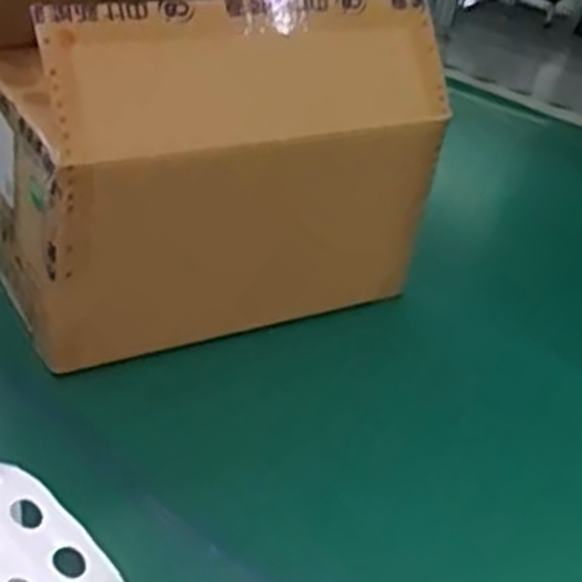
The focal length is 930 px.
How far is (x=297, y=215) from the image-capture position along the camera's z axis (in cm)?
64.5

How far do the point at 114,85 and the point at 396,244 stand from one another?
0.26m

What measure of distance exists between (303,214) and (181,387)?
0.15 metres

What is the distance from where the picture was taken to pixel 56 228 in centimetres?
54.9

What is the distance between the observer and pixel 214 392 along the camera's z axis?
0.68 meters

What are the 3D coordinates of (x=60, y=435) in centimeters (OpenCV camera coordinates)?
(-15.7, 9.8, 63.5)

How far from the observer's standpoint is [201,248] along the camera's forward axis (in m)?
0.62

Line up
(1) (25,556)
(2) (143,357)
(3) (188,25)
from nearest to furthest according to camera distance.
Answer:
(1) (25,556) < (3) (188,25) < (2) (143,357)

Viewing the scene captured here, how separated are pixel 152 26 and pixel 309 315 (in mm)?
254

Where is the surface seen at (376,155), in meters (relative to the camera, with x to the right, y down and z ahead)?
(0.060, -0.095, 0.650)

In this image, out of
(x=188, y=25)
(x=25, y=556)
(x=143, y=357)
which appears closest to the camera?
(x=25, y=556)

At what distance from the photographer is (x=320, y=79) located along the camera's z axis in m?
0.63

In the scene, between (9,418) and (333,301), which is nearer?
(9,418)

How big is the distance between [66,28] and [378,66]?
22.1cm

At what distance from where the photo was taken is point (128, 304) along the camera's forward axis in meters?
0.61

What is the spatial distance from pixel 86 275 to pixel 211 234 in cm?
8.7

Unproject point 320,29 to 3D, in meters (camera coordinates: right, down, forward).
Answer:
(0.020, -0.177, 0.624)

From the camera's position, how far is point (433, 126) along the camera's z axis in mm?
669

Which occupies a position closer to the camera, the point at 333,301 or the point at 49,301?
the point at 49,301

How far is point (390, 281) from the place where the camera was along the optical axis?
2.429ft

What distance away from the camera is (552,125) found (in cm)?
115.8

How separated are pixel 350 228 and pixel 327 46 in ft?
0.43

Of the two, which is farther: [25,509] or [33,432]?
[33,432]
